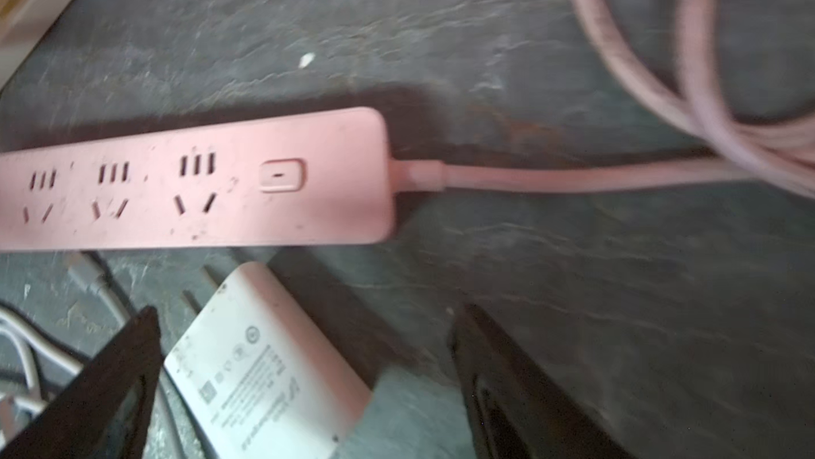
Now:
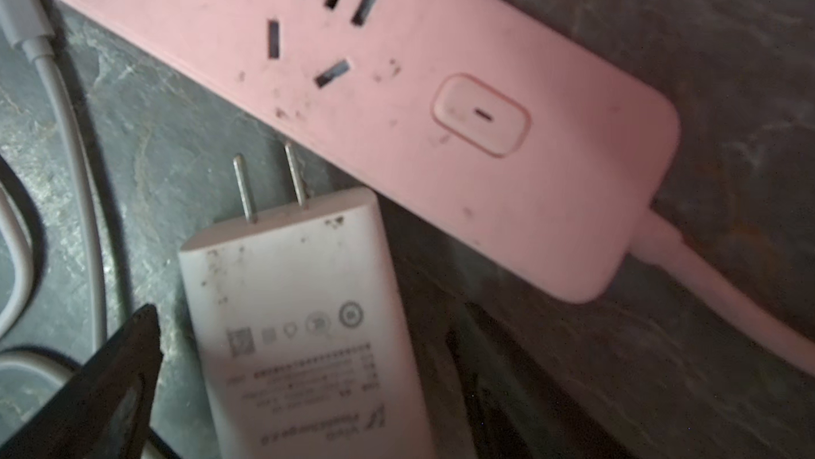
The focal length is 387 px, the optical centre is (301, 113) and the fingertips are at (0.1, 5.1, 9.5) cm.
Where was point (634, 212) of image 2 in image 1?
[381, 171]
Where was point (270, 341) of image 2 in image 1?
[221, 380]
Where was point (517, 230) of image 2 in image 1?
[327, 220]
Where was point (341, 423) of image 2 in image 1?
[277, 405]
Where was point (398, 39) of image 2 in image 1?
[231, 167]
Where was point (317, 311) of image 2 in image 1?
[235, 344]
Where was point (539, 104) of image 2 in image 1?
[303, 152]
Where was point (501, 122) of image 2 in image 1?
[288, 173]
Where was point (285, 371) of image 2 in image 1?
[236, 393]
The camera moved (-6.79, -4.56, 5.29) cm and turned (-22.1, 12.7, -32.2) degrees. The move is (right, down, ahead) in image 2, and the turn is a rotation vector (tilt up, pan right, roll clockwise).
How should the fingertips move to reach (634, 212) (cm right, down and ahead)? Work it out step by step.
Match in image 1: (381, 171)
Lens distortion: small
Without the rotation = (381, 171) rotated by (22.1, -12.7, 32.2) degrees = (296, 37)
Disparity in x = 296 - 634 = -338 px
Pixels from centre = 296 - 301 = -5 px
Depth = (focal length * move right - pixels from centre * move ahead) / disparity = (387 * (-6.79) - (-5) * 5.29) / (-338) = (-2627.73 - (-26.45)) / (-338) = -2601.28 / (-338) = 7.7 cm
Right of the camera = (x - centre x) * depth / focal length = (634 - 301) * 7.7 / 387 = 6.6 cm
Down from the camera = (y - centre y) * depth / focal length = (212 - 113) * 7.7 / 387 = 2.0 cm
Offset = (right, down, depth) - fingertips = (6.6, 2.0, 7.7) - (0.1, 5.1, 9.5) = (6.5, -3.1, -1.8) cm
Would closing now pinch that exact spot? no
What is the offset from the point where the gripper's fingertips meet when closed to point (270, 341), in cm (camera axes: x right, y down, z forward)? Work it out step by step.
Match in image 1: (221, 380)
Lens distortion: small
Without the rotation = (221, 380) rotated by (22.1, -12.7, 32.2) degrees = (59, 122)
Disparity in y = 122 - 341 = -219 px
Pixels from centre = 122 - 113 = 9 px
Depth = (focal length * move down - pixels from centre * move ahead) / disparity = (387 * (-4.56) - 9 * 5.29) / (-219) = (-1764.72 - 47.61) / (-219) = -1812.33 / (-219) = 8.3 cm
Right of the camera ≈ -0.7 cm
Down from the camera ≈ 4.5 cm
Offset = (right, down, depth) - fingertips = (-0.7, 4.5, 8.3) - (0.1, 5.1, 9.5) = (-0.8, -0.6, -1.2) cm
Would closing now pinch that exact spot? maybe
